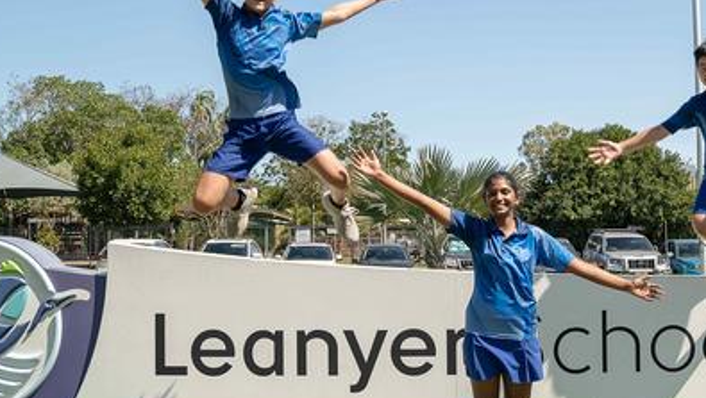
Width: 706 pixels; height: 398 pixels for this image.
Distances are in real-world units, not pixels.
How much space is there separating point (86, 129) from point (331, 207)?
216 feet

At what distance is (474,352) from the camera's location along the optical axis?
14.9ft

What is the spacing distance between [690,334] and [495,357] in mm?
1723

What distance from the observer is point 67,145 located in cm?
6831

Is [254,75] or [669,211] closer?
[254,75]

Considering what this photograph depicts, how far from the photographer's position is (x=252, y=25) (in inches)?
207

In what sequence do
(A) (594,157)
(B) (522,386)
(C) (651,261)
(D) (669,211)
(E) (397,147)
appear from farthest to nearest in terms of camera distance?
(E) (397,147) → (D) (669,211) → (C) (651,261) → (A) (594,157) → (B) (522,386)

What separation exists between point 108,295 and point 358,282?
62.4 inches

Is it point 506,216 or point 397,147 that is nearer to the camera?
point 506,216

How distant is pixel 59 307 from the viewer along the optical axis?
5834 mm

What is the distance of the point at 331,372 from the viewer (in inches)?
218

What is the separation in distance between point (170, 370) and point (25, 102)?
67.6 metres

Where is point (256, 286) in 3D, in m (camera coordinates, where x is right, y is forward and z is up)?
(-0.60, 5.61, -0.55)

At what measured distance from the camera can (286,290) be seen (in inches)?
220

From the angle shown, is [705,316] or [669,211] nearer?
[705,316]

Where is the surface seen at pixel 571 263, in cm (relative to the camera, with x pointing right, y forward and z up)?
(117, 467, -34)

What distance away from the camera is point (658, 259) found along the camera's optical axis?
26.5 m

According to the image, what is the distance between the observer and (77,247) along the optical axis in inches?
1953

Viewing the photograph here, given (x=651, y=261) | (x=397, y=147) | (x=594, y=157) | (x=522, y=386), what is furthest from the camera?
(x=397, y=147)

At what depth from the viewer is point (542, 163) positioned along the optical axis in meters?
49.3

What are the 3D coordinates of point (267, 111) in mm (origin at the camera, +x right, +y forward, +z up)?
(-490, 5208, 506)

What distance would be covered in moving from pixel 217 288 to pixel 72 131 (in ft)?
215

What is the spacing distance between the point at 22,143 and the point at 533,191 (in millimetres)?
39293
